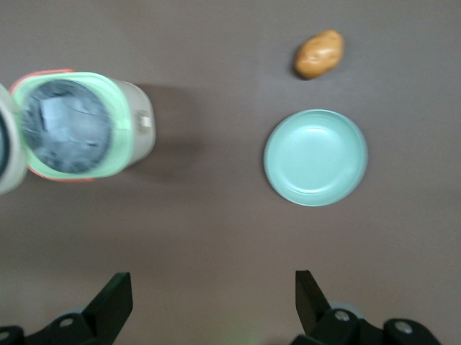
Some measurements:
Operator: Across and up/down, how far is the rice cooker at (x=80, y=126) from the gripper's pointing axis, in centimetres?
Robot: left 21.8; up 8.9
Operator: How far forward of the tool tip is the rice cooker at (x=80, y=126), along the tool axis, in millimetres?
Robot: 265
